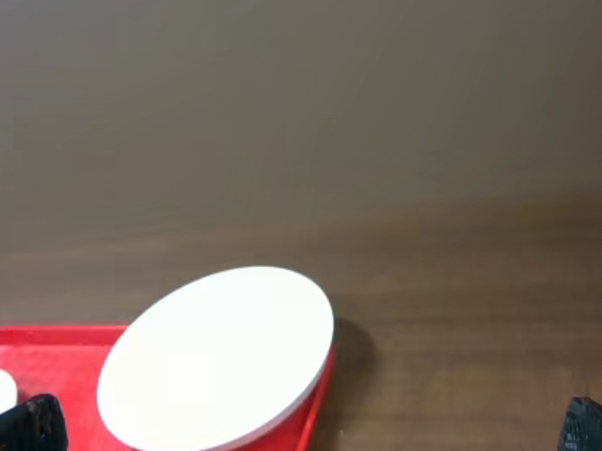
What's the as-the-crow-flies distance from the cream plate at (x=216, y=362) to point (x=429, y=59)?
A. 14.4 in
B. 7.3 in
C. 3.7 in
A. 14.4 in

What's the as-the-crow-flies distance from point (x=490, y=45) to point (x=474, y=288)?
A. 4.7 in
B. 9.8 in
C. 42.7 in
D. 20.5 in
B. 9.8 in

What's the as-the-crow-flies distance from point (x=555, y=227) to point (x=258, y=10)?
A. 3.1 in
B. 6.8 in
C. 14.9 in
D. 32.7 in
C. 14.9 in

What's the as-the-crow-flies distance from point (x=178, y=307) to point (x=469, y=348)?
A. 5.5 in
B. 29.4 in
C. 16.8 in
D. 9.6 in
D. 9.6 in

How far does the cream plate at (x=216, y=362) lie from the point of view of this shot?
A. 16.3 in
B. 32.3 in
A. 16.3 in

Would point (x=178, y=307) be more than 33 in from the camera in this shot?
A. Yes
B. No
B. No

